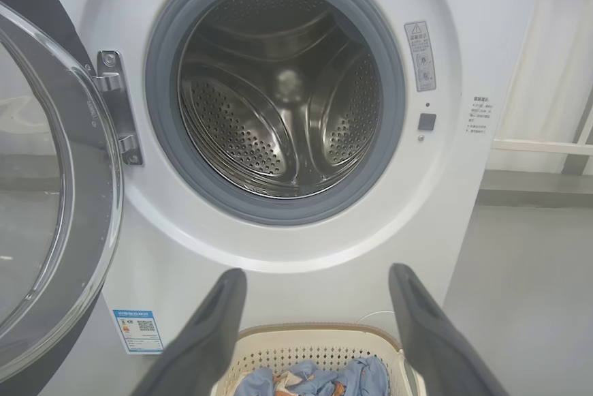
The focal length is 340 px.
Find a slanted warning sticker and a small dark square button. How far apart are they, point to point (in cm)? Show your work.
Slanted warning sticker: pixel (422, 55), depth ≈ 41.0 cm
Small dark square button: pixel (426, 121), depth ≈ 45.2 cm
Offset in the image plane ≈ 7.1 cm
Depth offset = 45.2 - 41.0 = 4.2 cm
Total distance = √(offset in the image plane² + depth offset²) = √(7.1² + 4.2²) = 8.2 cm
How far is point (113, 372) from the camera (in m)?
0.61
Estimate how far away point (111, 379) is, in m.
0.60
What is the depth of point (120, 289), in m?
0.54
